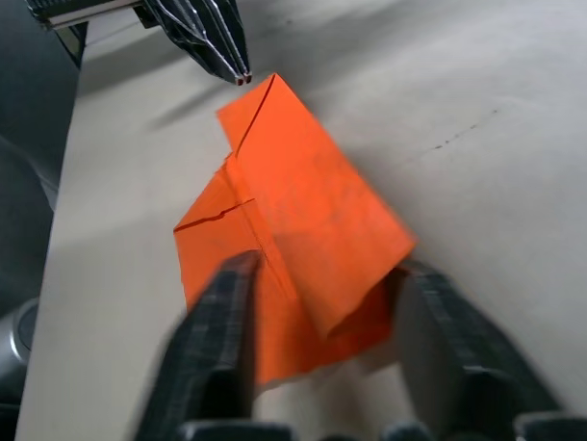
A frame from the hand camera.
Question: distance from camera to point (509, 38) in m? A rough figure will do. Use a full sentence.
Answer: The distance from the camera to point (509, 38) is 0.15 m.

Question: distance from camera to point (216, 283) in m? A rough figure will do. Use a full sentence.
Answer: The distance from the camera to point (216, 283) is 0.08 m.

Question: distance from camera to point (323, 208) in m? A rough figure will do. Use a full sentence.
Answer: The distance from the camera to point (323, 208) is 0.10 m.

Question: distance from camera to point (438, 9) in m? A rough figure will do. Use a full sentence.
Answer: The distance from the camera to point (438, 9) is 0.17 m.

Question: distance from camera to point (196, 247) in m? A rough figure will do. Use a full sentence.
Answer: The distance from the camera to point (196, 247) is 0.14 m.

